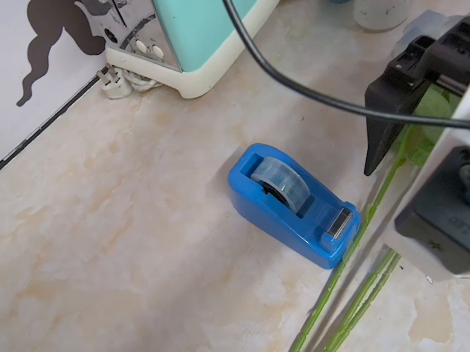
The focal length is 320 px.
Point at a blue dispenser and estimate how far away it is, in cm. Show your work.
Position in the image: (300, 215)
Edge pixels: (271, 235), (312, 176)
Apparent size = sqrt((312 - 271)^2 + (235 - 176)^2) = 72 px
True size ≈ 6.1 cm
Depth = focal length * true size / apparent size = 320 * 6.1 / 72 = 27.1 cm
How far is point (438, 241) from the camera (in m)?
0.113
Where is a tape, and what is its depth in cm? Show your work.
Position in the image: (278, 178)
Edge pixels: (259, 164), (306, 201)
Apparent size = sqrt((306 - 259)^2 + (201 - 164)^2) = 60 px
True size ≈ 4.8 cm
Depth = focal length * true size / apparent size = 320 * 4.8 / 60 = 25.6 cm
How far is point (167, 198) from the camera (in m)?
0.354
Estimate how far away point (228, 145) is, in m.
0.363
